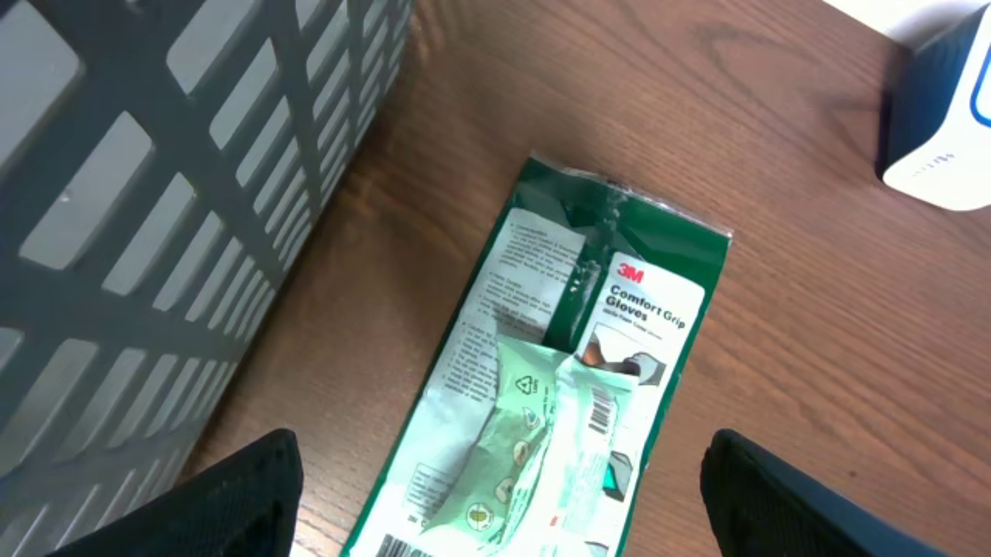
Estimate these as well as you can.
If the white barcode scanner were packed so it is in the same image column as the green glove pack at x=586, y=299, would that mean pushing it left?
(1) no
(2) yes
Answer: 2
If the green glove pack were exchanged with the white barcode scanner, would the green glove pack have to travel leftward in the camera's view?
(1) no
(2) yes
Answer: 1
